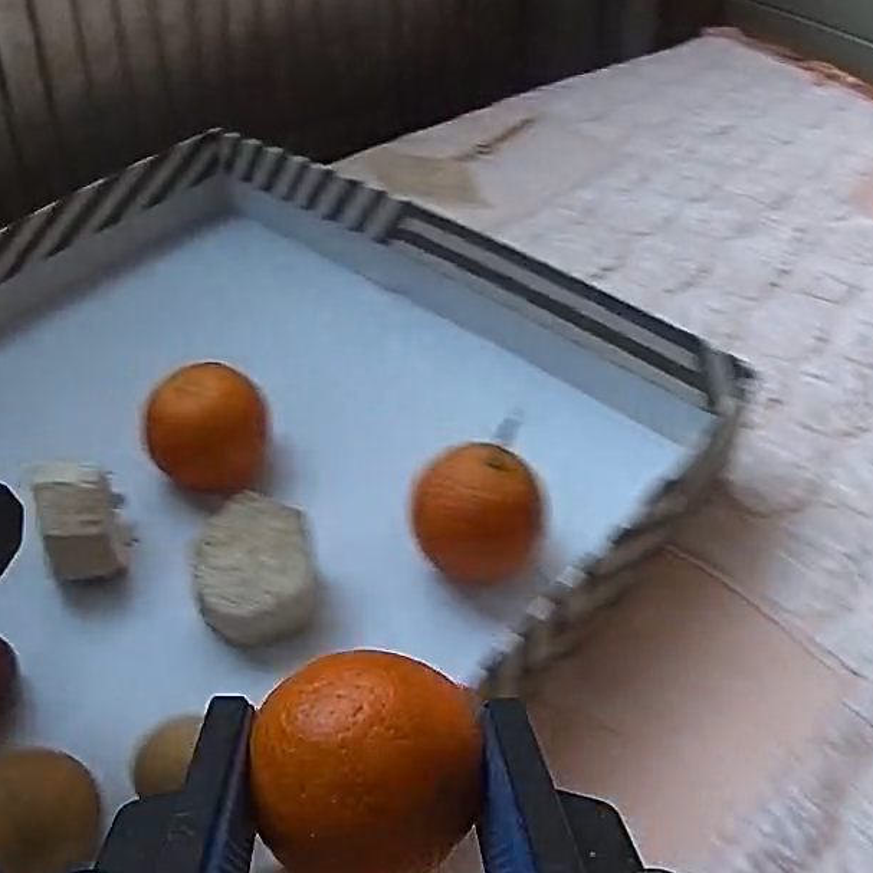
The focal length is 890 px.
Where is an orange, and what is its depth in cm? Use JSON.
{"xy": [366, 764], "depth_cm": 10.0}
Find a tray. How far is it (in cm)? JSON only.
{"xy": [571, 308], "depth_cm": 24.2}
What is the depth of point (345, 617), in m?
0.207
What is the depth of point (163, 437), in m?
0.222
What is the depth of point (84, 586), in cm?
21.7
